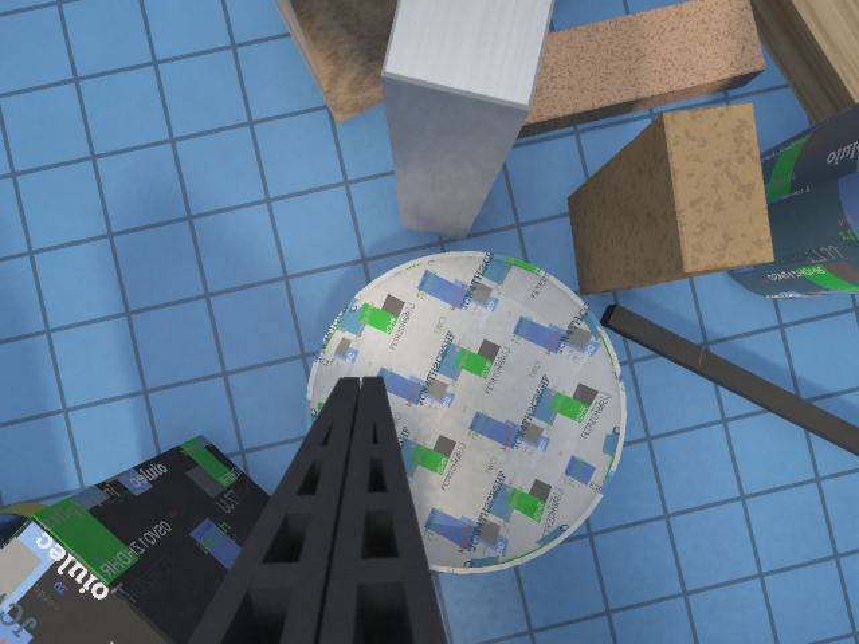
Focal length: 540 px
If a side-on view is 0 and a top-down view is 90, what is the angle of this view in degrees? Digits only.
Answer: 88
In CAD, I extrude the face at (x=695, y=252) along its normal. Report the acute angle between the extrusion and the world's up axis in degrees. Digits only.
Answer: 0
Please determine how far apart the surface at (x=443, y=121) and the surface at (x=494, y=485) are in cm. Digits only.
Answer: 19
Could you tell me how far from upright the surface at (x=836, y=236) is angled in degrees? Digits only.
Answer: 0
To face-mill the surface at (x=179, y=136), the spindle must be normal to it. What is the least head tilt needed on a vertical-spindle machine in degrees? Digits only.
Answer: 0
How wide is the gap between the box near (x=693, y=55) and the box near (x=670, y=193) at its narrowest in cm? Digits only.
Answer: 3
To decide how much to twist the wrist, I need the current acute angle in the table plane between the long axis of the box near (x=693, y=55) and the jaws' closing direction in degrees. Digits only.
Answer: 12
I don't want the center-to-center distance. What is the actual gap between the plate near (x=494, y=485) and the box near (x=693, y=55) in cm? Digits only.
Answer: 6
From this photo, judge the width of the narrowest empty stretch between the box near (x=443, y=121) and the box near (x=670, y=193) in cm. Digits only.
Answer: 5
